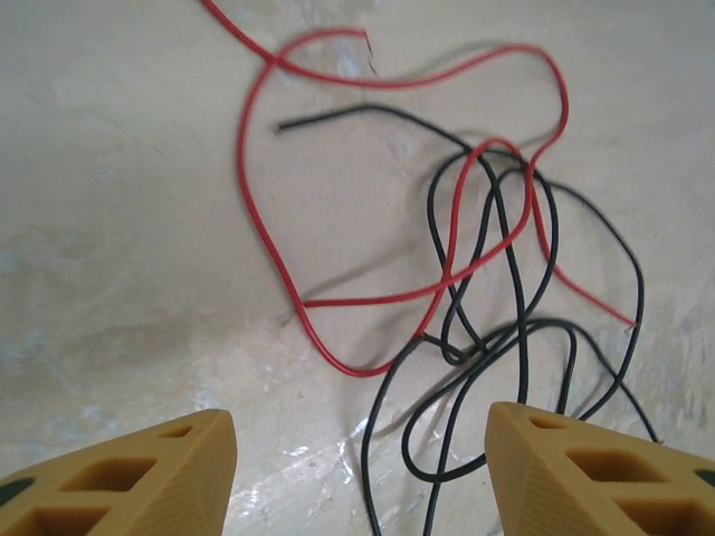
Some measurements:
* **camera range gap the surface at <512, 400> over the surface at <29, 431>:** 8.1 cm
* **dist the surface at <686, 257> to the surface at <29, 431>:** 37.6 cm
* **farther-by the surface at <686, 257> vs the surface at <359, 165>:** 9.3 cm
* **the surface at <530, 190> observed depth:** 23.4 cm
